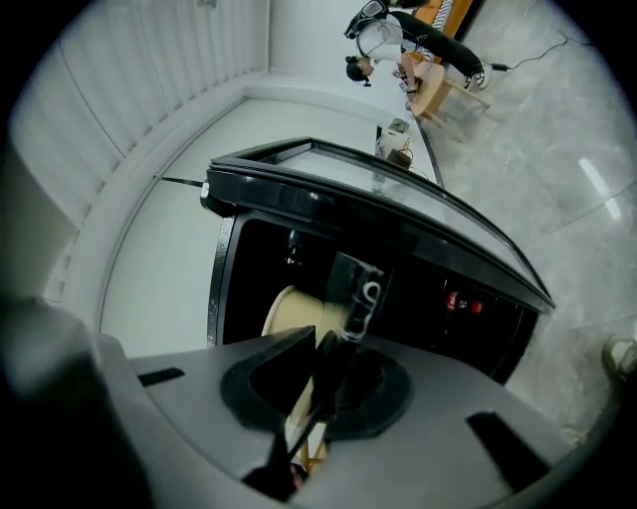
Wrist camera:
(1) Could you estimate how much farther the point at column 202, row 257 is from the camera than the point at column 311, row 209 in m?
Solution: 0.68 m
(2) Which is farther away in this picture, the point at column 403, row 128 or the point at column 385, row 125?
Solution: The point at column 385, row 125
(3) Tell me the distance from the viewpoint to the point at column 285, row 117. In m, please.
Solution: 1.39 m
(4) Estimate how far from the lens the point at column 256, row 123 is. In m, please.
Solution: 1.30 m
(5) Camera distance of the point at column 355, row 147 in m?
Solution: 1.32 m
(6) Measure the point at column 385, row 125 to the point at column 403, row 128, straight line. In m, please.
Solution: 0.57 m
